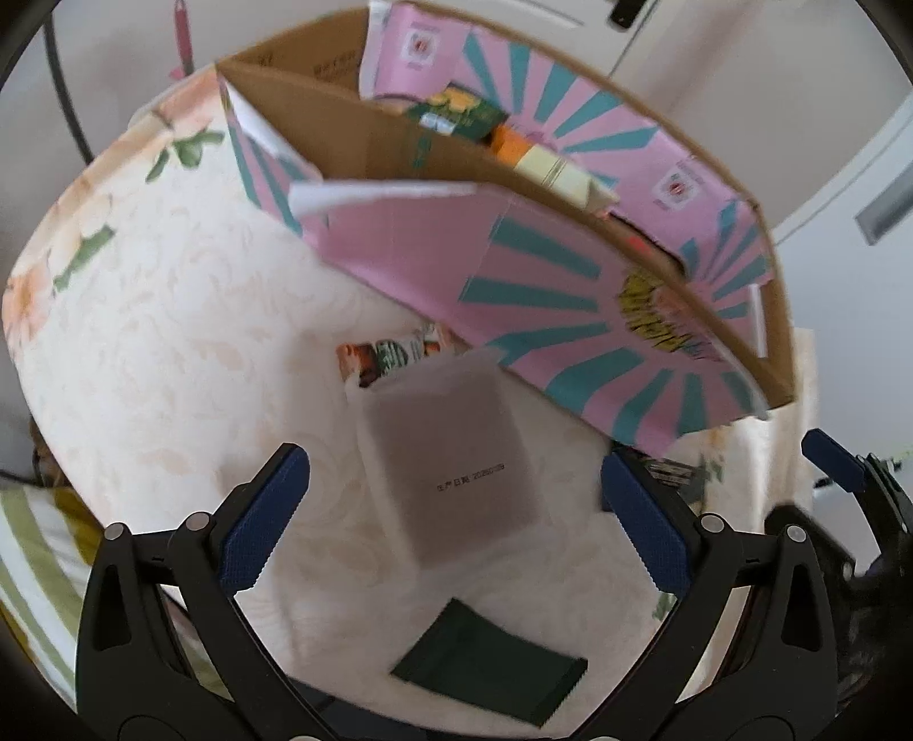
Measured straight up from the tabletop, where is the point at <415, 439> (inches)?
1.2 inches
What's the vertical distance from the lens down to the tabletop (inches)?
6.4 inches
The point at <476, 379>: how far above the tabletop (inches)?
1.1 inches
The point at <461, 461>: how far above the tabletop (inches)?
1.3 inches
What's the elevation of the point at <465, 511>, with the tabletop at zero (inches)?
1.3 inches
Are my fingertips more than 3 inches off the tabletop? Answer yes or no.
no
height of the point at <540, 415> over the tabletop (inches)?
0.0 inches
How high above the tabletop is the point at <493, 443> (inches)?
1.2 inches
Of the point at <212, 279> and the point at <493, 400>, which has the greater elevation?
the point at <493, 400>
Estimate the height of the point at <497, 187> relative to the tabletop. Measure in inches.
3.8 inches
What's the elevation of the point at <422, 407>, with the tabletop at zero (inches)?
1.2 inches
